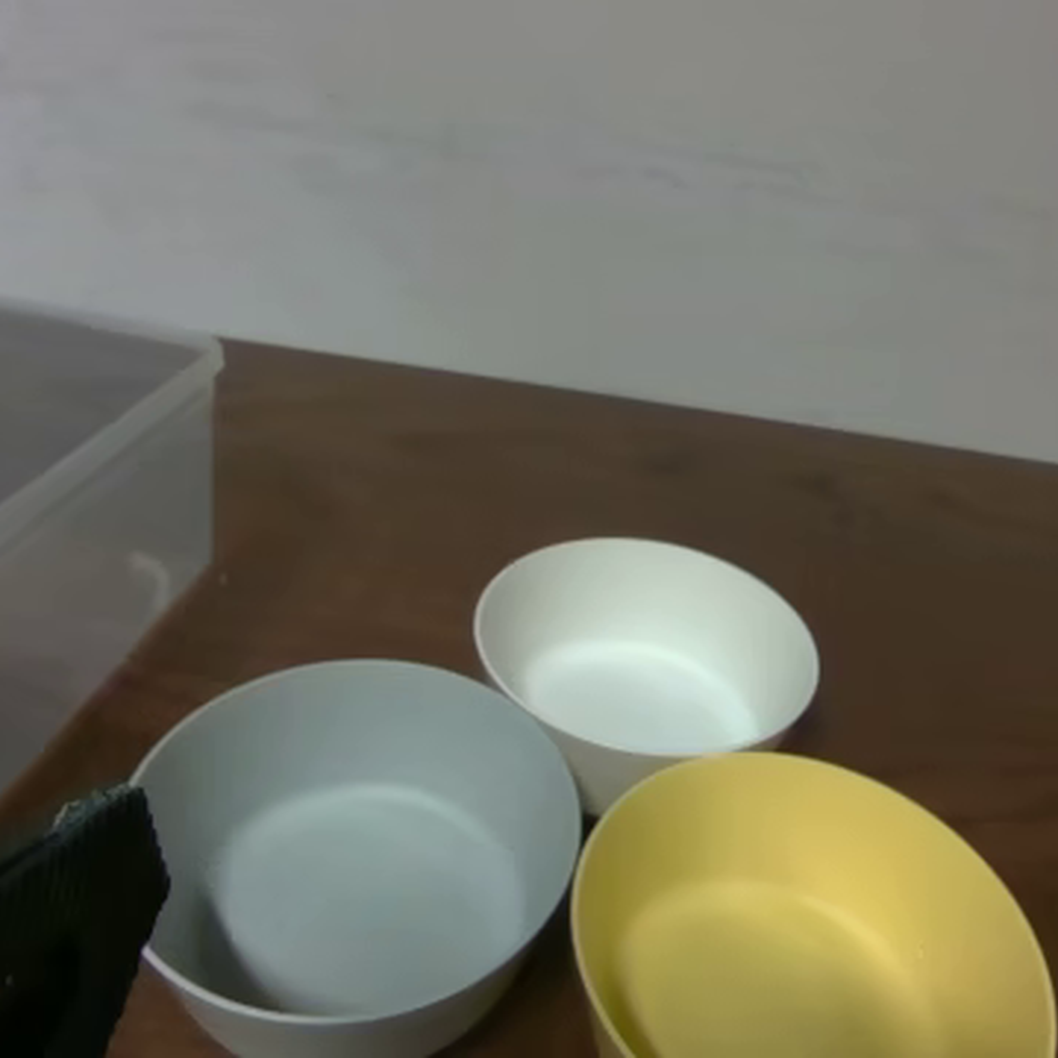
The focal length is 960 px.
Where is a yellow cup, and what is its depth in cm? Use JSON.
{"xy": [800, 927], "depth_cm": 29.1}
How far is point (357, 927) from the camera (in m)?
0.274
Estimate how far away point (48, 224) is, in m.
0.595
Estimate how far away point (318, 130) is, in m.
0.549
